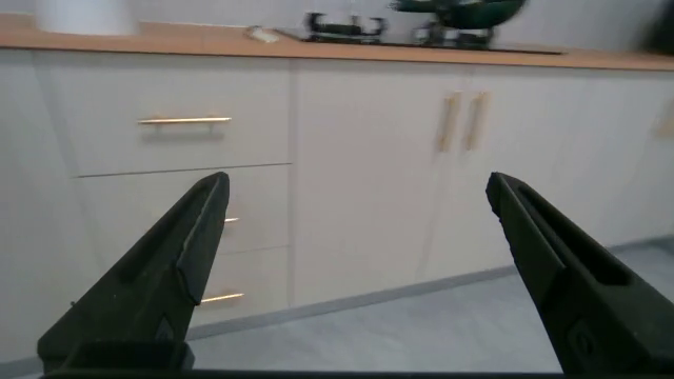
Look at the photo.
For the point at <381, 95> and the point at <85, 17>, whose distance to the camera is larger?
the point at <381, 95>
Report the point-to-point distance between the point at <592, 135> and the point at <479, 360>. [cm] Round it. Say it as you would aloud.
seventy-six centimetres
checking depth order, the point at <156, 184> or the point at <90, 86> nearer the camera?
the point at <90, 86>
